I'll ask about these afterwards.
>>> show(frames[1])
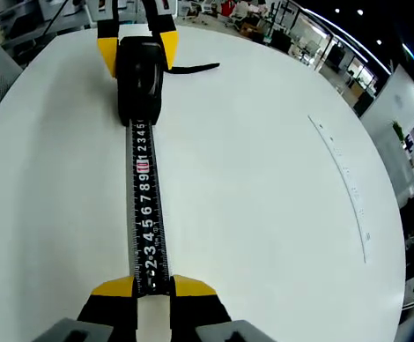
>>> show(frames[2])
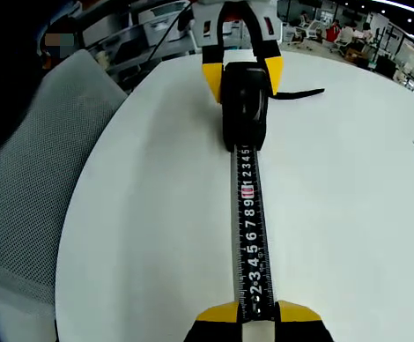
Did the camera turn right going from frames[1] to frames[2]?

no

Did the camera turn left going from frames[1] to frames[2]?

yes

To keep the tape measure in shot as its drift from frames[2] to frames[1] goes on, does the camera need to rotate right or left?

left

